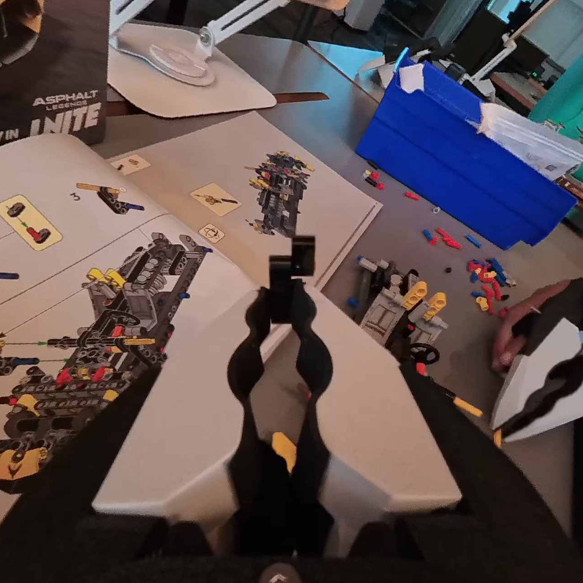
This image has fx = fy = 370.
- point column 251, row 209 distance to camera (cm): 33.5
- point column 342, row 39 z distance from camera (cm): 436.0
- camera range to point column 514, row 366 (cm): 29.0
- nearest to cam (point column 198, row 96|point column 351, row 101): point column 198, row 96
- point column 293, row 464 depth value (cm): 19.0
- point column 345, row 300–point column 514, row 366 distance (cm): 14.4
